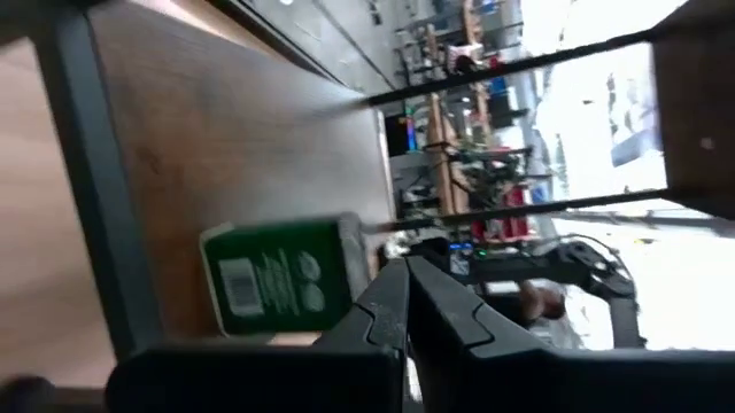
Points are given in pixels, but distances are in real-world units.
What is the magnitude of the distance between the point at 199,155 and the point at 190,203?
0.030 m

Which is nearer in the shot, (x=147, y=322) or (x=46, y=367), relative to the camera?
(x=147, y=322)

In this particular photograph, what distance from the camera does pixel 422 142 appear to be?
95.88 inches

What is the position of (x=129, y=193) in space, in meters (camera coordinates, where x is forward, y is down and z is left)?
(0.159, -0.007, 0.104)

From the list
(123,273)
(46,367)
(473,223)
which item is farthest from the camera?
(473,223)

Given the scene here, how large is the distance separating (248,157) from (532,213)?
408mm

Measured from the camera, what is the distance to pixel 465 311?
0.229ft

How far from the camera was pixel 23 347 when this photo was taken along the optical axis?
21.4cm

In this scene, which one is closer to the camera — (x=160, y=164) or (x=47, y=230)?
(x=160, y=164)

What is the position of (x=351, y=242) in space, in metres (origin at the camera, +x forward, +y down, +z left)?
(0.191, 0.017, 0.009)

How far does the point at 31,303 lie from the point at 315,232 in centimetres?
18.5

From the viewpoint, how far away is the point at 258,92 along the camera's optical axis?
271 millimetres

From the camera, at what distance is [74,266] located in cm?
24.4

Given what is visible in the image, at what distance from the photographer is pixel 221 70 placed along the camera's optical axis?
0.767 feet

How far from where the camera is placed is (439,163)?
2291 millimetres

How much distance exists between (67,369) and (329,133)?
27.6 centimetres

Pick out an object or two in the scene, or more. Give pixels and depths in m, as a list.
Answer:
- green tin (281,281): 0.187 m

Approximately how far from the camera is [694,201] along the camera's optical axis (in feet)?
1.235
